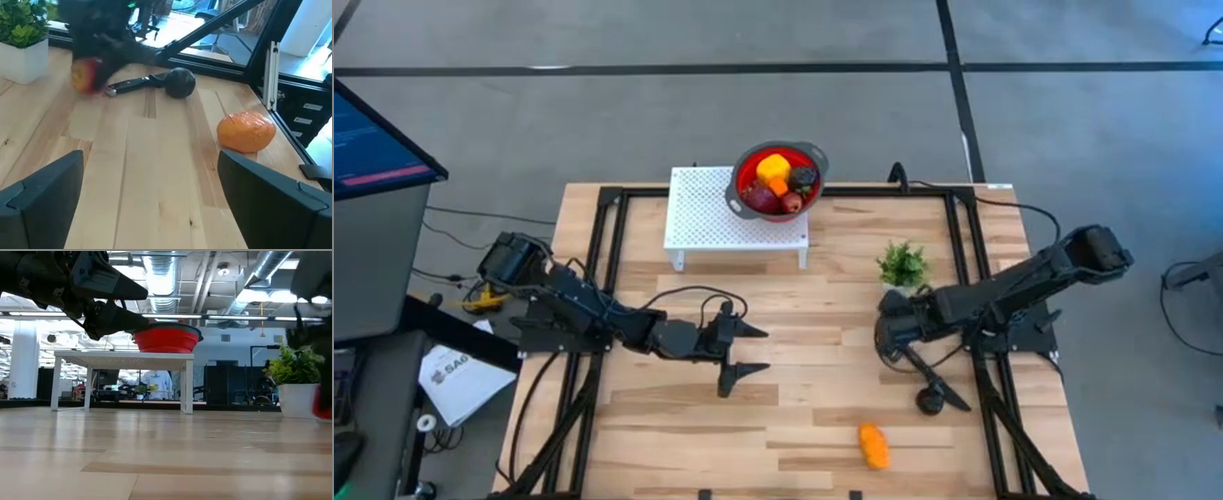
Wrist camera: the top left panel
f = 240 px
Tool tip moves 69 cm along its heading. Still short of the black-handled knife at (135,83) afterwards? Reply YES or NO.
NO
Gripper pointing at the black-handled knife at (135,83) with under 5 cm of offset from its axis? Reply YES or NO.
YES
